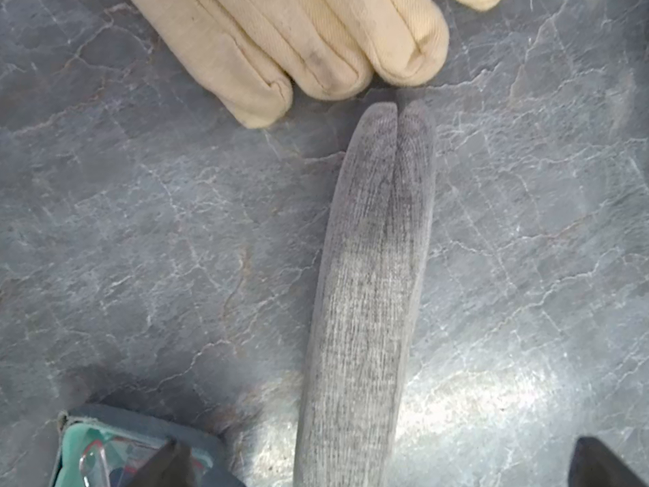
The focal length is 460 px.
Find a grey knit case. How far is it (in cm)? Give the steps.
Location: (377, 232)
Edges: (311, 331), (408, 347)
Span in the image = √((408 - 311)² + (347 - 331)²) = 98 px
Physical span ≈ 3.1 cm
Distance from the camera = focal length · physical span / span in the image = 460 · 3.1 / 98 = 14.6 cm
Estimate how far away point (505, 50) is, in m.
0.197
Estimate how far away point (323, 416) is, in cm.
14.6
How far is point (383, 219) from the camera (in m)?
0.141
